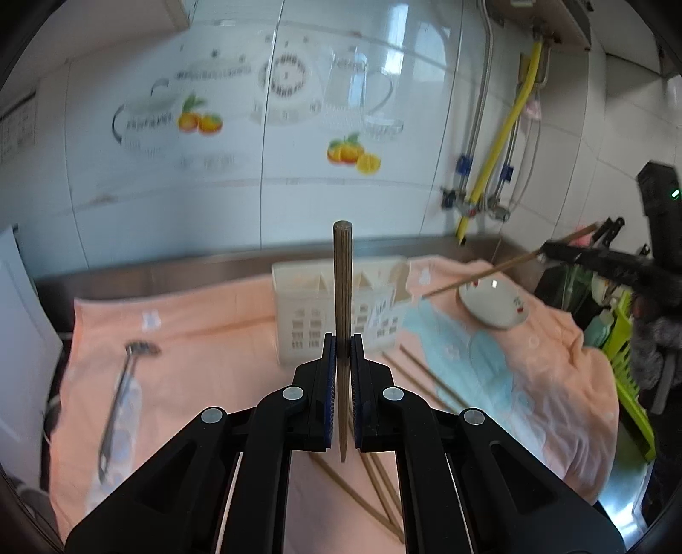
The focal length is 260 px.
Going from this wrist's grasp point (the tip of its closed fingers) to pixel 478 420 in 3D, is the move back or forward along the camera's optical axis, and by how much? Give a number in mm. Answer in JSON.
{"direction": "back", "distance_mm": 74}

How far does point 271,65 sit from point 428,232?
17.87 inches

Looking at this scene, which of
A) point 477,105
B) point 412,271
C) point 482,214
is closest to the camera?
point 477,105

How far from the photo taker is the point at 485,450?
0.151ft

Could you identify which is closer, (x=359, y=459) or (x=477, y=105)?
(x=359, y=459)

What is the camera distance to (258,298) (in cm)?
41.2

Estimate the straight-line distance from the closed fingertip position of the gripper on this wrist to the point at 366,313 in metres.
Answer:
0.208

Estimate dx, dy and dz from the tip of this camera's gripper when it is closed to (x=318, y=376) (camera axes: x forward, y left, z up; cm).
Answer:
(-4.3, 0.9, -0.1)

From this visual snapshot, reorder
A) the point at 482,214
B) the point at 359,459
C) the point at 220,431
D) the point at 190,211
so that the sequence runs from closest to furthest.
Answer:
the point at 220,431 → the point at 359,459 → the point at 190,211 → the point at 482,214

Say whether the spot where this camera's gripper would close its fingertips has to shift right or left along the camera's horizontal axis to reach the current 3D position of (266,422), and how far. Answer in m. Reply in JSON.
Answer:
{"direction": "left", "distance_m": 0.020}

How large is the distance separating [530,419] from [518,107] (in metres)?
0.573

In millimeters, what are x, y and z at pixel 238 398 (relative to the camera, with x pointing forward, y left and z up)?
(302, 140, -163)

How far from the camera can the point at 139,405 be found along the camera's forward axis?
23.9cm

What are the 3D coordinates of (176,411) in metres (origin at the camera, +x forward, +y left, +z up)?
(0.258, 0.219, -0.177)

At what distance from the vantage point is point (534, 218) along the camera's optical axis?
56.0 centimetres

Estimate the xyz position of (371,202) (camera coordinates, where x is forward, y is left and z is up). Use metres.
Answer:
(0.458, -0.049, 0.130)

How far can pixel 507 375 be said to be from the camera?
381mm

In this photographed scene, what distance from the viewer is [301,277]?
1.134 ft

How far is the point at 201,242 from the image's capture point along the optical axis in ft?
1.218

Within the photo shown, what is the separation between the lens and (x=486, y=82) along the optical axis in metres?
0.333

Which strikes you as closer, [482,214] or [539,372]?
[539,372]

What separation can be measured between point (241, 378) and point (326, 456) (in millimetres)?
158

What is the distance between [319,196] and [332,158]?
2.60 inches

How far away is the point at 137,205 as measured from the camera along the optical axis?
0.290 m

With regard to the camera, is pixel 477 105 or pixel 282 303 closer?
pixel 282 303

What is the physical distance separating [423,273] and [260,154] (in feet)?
1.355

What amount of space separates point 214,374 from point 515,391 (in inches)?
19.13
